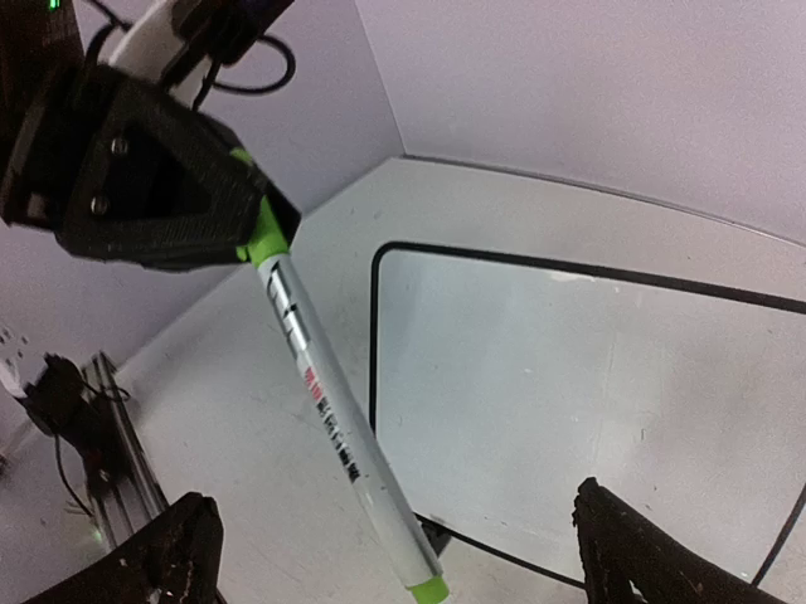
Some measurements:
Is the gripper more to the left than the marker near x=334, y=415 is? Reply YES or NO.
NO

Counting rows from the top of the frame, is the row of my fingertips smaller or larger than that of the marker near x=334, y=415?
larger

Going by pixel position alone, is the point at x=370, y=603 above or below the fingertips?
below

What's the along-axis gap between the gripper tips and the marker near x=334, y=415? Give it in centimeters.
1.9 cm

